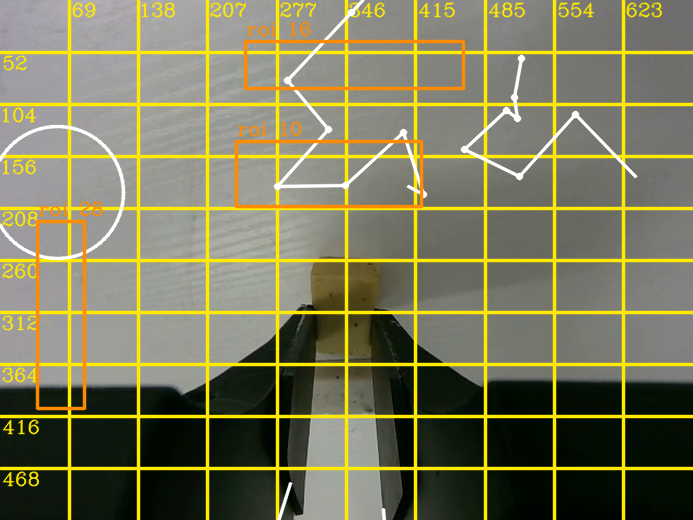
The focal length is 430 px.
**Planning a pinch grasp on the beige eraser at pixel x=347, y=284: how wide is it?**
2.0 cm

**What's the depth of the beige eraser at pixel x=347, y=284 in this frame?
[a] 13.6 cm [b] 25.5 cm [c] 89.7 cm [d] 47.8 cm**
a

